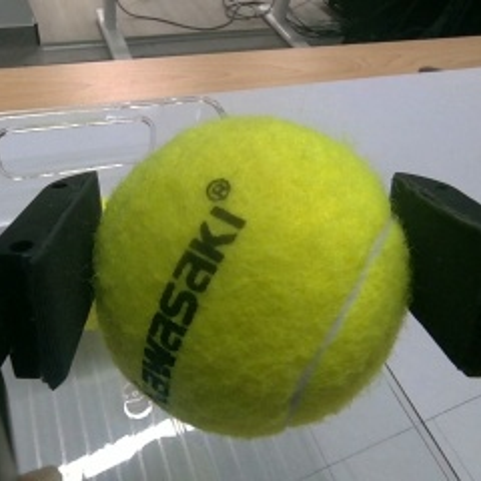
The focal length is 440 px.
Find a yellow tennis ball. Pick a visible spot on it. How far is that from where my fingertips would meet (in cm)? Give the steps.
Where the fingertips would meet: at (235, 221), depth ≈ 10.8 cm
Yellow tennis ball: at (247, 275), depth ≈ 6.1 cm
Ahead = object depth − fingertip depth = 6.1 − 10.8 = -4.7 cm
Right of the fingertips ≈ 0.0 cm
Down from the fingertips ≈ 1.0 cm
Distance = √(ahead² + right² + down²) = √((-4.7)² + 0.0² + 1.0²) = 4.8 cm
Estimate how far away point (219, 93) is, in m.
0.389
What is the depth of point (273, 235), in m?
0.061
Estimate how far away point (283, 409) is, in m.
0.067
